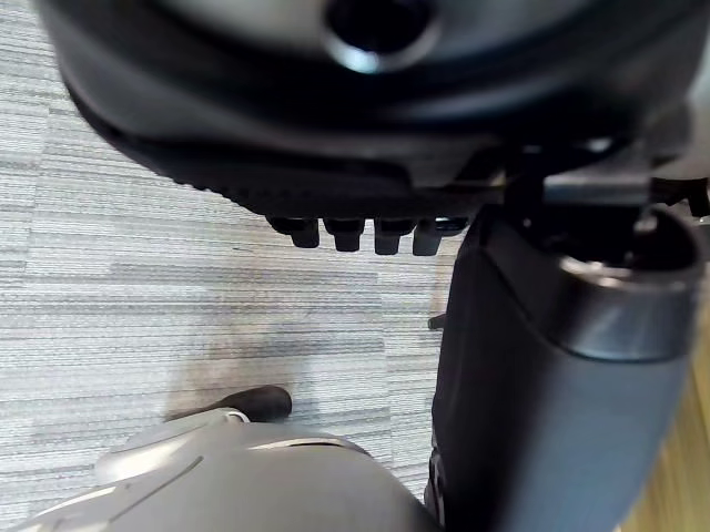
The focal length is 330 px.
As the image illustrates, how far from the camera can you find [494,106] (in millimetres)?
45

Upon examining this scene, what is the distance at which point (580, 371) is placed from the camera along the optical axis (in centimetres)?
4.0

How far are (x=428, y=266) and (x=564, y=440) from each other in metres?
0.625

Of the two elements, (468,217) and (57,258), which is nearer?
(468,217)

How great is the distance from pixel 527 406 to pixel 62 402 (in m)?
0.611

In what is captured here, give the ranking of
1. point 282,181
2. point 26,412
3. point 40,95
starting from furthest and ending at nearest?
point 40,95, point 26,412, point 282,181

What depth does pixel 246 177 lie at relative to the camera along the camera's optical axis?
2.48 inches

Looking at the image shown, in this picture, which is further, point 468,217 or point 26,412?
point 26,412

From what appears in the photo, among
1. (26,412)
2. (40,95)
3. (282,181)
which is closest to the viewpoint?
(282,181)

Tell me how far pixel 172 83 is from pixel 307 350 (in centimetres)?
53.5

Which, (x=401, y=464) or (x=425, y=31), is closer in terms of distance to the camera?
(x=425, y=31)

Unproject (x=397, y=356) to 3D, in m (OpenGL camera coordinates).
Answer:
(0.053, -0.135, -0.604)

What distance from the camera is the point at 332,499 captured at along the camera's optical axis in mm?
87

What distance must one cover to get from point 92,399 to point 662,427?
1.991ft

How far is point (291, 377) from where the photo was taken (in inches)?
21.30

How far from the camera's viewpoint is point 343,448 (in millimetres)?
132

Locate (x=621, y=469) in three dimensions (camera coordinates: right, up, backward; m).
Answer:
(0.033, -0.024, -0.042)

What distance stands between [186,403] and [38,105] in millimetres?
514

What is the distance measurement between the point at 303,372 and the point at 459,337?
1.725 feet

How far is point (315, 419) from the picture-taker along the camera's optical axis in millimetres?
540

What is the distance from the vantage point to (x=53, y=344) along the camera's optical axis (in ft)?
1.483

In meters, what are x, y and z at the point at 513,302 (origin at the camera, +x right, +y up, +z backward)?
(0.021, -0.003, -0.048)

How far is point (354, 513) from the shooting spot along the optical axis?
7.9 centimetres
